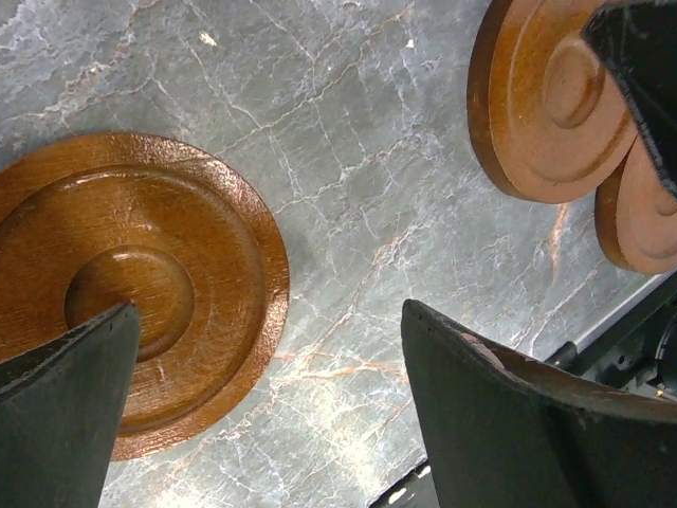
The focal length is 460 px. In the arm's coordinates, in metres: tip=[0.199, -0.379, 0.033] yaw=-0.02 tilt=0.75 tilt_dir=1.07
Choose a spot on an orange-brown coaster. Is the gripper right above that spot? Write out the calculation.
Orange-brown coaster: at (117, 219)
Going straight down, the gripper lands at: (248, 297)
Gap right in the picture ≈ -0.043 m
Gap up in the picture ≈ 0.031 m
Picture right, in the arm's axes = (cos(yaw), sin(yaw)) = (cos(-0.02), sin(-0.02)) = (1.000, -0.020)
Picture up, in the arm's axes = (-sin(yaw), cos(yaw)) = (0.020, 1.000)
Move = gap right · picture right + gap up · picture up = -0.043 · (1.000, -0.020) + 0.031 · (0.020, 1.000) = (-0.042, 0.032) m
New position = tip + move = (0.199, -0.379) + (-0.042, 0.032) = (0.157, -0.347) m
Length of the move = √((-0.042)² + 0.032²) = 0.053 m
Lined up (within 0.02 m)? 0.053 ≥ 0.02, so no
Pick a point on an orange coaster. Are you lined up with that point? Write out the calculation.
Orange coaster: at (650, 230)
Going straight down, the gripper lands at: (248, 297)
Gap right in the picture ≈ 0.242 m
Gap up in the picture ≈ 0.007 m
Picture right, in the arm's axes = (cos(yaw), sin(yaw)) = (cos(-0.02), sin(-0.02)) = (1.000, -0.020)
Picture up, in the arm's axes = (-sin(yaw), cos(yaw)) = (0.020, 1.000)
Move = gap right · picture right + gap up · picture up = 0.242 · (1.000, -0.020) + 0.007 · (0.020, 1.000) = (0.242, 0.002) m
New position = tip + move = (0.199, -0.379) + (0.242, 0.002) = (0.441, -0.377) m
Length of the move = √(0.242² + 0.002²) = 0.242 m
Lined up (within 0.02 m)? 0.242 ≥ 0.02, so no
